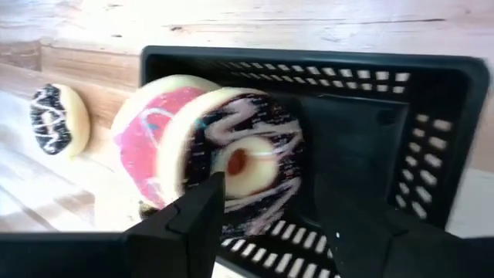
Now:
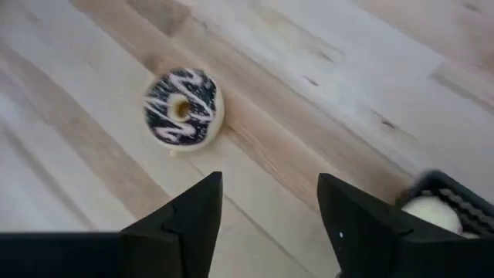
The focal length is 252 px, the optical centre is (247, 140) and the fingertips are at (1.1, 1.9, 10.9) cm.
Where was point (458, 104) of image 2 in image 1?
out of view
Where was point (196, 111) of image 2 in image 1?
[53, 118]
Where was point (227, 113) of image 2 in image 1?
[90, 105]
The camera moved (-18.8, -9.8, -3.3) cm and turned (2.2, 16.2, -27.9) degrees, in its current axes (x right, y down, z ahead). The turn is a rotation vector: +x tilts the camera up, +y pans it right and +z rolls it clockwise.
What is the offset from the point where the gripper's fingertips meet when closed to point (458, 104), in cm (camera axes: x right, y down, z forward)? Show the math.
In image 1: out of view, so can't triangulate
Depth ≈ 21.1 cm
Right of the camera = (x − centre x) × depth / focal length = (458 − 247) × 21.1 / 252 = 17.7 cm
Down from the camera = (y − centre y) × depth / focal length = (104 − 140) × 21.1 / 252 = -3.0 cm
Offset = (right, down, depth) − fingertips = (17.7, -3.0, 21.1) − (1.1, 1.9, 10.9) = (16.6, -4.9, 10.2) cm
Would closing now pinch that exact spot? no
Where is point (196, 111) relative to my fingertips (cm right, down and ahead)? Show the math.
In image 1: (53, 118)
Lens distortion: small
Without the rotation = (53, 118) rotated by (-2.2, -16.2, 27.9) degrees = (-44, -13)
Disparity in x = -44 − 196 = -240 px
Pixels from centre = -44 − 247 = -291 px
Depth = (focal length × move right − pixels from centre × move ahead) / disparity = (252 × (-18.8) − (-291) × (-3.3)) / (-240) = (-4737.6 − 960.3) / (-240) = -5697.9 / (-240) = 23.7 cm
Right of the camera = (x − centre x) × depth / focal length = (196 − 247) × 23.7 / 252 = -4.8 cm
Down from the camera = (y − centre y) × depth / focal length = (111 − 140) × 23.7 / 252 = -2.7 cm
Offset = (right, down, depth) − fingertips = (-4.8, -2.7, 23.7) − (1.1, 1.9, 10.9) = (-5.9, -4.6, 12.8) cm
Would closing now pinch that exact spot? no
